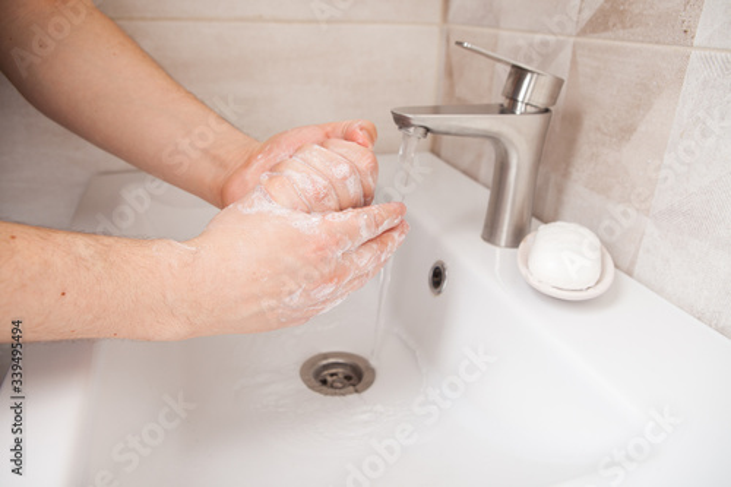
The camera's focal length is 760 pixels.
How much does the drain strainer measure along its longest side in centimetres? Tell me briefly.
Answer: 6.4 cm.
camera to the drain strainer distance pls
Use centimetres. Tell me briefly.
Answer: Somewhere near 65.6 cm.
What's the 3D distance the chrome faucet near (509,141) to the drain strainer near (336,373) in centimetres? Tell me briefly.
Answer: Just about 24.4 cm.
